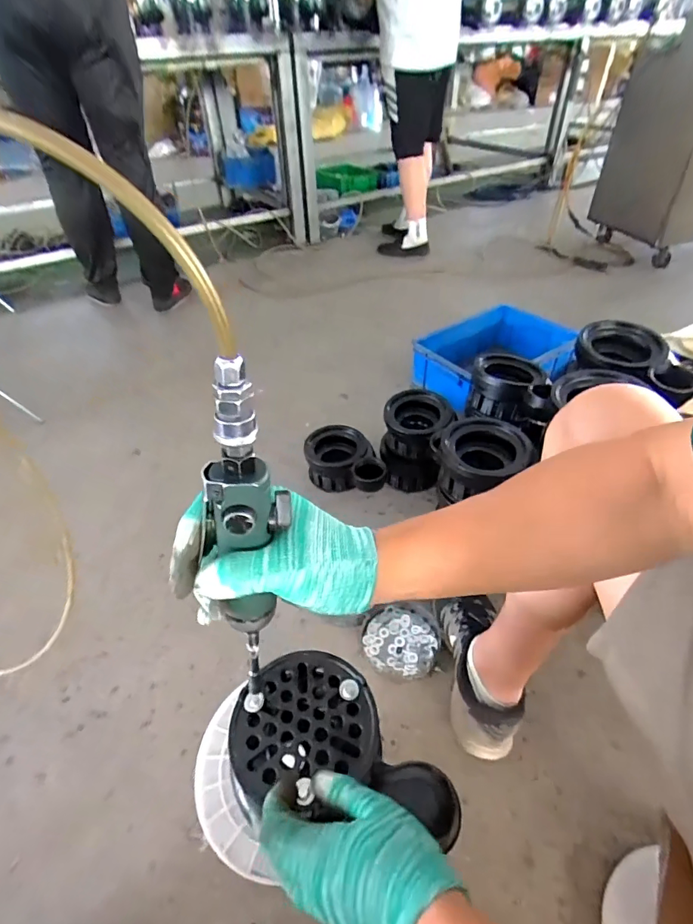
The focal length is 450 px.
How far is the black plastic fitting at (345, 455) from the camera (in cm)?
102.7
